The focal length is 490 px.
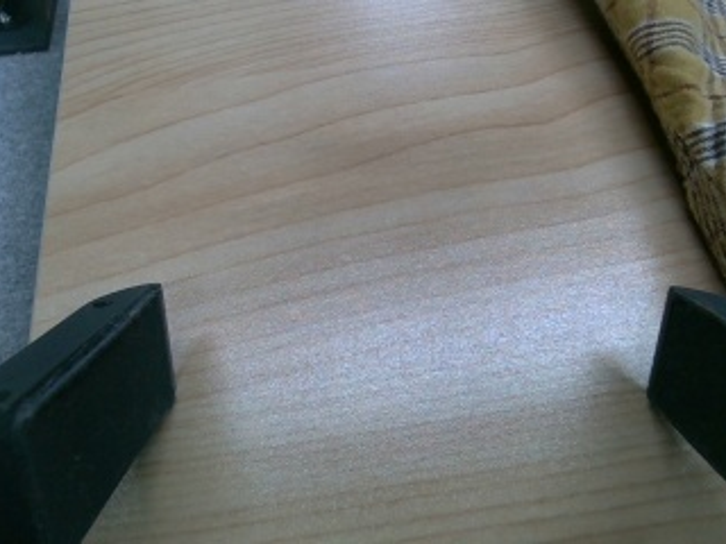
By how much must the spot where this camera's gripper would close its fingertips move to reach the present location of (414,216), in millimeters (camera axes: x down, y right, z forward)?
(-20, 1, 1)

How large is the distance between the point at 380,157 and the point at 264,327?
0.168 feet

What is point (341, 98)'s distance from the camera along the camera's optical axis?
0.13 meters

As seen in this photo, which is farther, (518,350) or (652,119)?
(652,119)

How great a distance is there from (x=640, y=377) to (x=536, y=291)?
2.6cm

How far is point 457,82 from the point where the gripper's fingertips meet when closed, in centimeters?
6.5

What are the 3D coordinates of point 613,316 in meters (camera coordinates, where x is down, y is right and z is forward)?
(0.009, 0.053, 0.103)

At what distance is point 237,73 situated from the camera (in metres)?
0.14

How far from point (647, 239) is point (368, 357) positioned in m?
0.07

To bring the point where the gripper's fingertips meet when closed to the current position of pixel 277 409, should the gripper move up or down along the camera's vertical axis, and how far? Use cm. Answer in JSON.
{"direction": "down", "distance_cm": 1.9}

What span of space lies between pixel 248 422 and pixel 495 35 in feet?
0.41

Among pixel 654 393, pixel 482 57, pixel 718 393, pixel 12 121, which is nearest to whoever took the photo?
pixel 718 393

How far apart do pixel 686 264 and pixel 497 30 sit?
8.4 cm

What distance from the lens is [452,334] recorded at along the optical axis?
102 millimetres

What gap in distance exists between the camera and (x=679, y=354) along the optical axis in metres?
0.08

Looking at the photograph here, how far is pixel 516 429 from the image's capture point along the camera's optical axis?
9.3 cm

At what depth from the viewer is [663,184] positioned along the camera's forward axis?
118 mm

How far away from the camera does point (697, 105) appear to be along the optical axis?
0.357 ft

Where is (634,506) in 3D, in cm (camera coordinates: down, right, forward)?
(4.2, 4.9, 8.7)

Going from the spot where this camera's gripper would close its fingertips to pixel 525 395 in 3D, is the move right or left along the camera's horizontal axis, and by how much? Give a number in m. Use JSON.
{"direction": "right", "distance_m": 0.021}

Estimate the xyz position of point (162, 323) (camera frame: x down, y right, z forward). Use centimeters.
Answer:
(0.8, -3.3, 8.2)

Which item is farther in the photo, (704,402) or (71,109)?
(71,109)

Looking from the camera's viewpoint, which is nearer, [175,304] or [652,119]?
[175,304]

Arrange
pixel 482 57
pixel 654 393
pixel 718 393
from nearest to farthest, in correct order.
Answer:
pixel 718 393 < pixel 654 393 < pixel 482 57

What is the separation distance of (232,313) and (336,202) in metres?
0.04

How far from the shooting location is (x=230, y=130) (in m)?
0.13

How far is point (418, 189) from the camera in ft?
0.39
